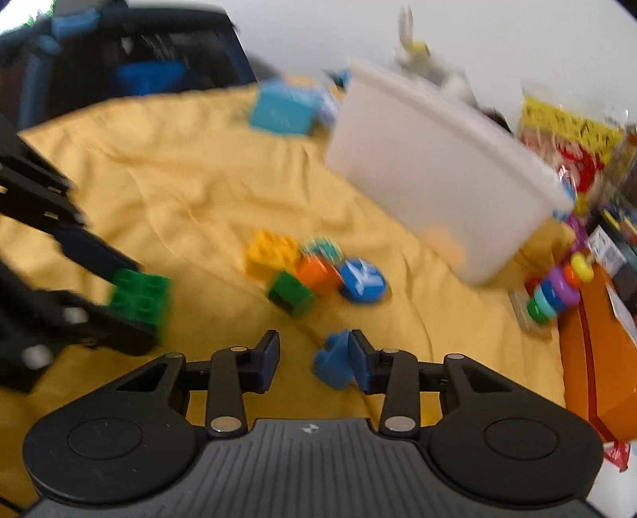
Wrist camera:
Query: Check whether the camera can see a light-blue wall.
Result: No.
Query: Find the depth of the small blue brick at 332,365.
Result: Approx. 15.5 cm.
